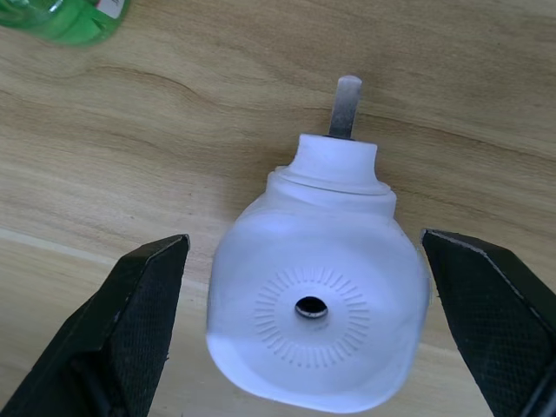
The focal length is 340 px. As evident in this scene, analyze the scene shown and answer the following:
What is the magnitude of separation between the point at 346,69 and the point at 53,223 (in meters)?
0.123

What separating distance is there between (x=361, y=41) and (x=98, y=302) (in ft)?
0.324

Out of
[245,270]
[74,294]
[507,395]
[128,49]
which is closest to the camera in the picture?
[507,395]

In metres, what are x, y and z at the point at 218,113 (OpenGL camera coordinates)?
(-0.020, 0.032, -0.114)

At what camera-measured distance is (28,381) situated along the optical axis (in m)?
0.054

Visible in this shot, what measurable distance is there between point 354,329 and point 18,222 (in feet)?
0.445

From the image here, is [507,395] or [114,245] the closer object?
[507,395]

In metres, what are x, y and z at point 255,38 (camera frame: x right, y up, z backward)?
(-0.007, 0.054, -0.106)

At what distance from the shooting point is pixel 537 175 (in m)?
0.107

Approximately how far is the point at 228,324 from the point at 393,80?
86 mm

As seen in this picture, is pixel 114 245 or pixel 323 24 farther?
pixel 114 245

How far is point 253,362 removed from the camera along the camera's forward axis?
87 mm

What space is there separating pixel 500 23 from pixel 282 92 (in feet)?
0.219

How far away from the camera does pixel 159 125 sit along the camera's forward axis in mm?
117

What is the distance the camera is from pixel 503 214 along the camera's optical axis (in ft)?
0.364

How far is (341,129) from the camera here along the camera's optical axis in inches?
3.95

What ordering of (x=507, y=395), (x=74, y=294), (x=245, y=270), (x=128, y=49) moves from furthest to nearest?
(x=74, y=294)
(x=128, y=49)
(x=245, y=270)
(x=507, y=395)

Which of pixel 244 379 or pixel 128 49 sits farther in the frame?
pixel 128 49

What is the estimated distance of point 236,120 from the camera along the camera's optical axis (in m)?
0.113

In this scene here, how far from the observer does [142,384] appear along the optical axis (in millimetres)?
69

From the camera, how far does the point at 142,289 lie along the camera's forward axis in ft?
0.229

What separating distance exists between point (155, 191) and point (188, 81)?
0.041m

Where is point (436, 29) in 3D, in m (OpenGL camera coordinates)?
(0.047, 0.053, -0.100)
